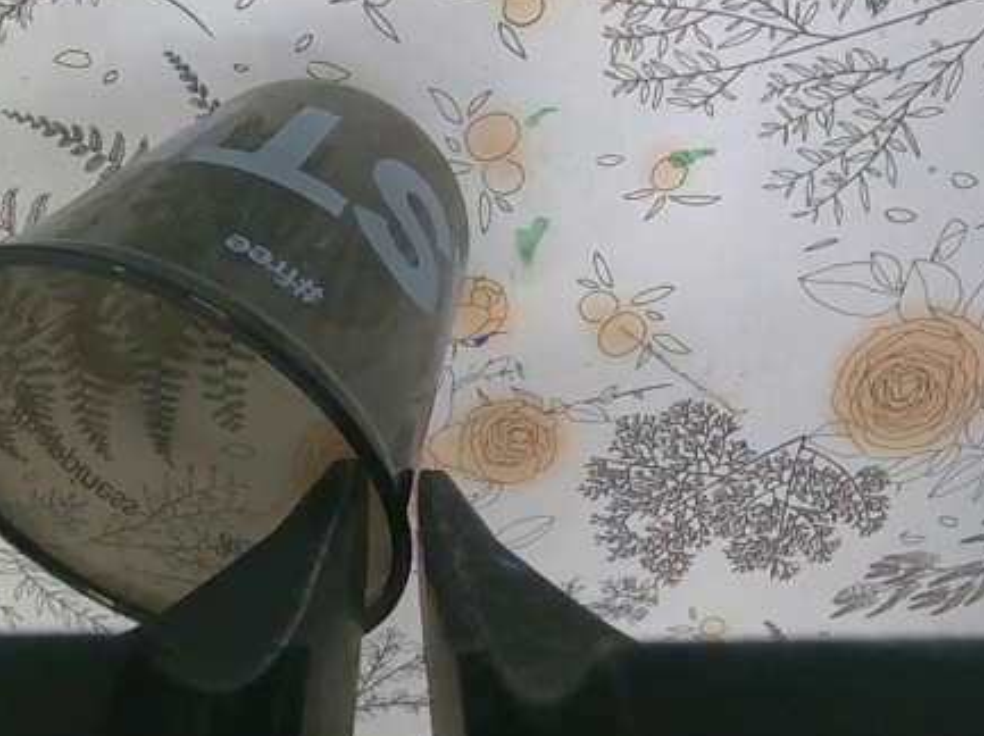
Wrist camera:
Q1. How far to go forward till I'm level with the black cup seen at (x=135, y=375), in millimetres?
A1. About 18 mm.

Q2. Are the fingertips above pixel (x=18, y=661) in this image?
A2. Yes.

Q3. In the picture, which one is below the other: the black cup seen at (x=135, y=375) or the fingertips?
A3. The fingertips.

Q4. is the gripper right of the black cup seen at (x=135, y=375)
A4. Yes.

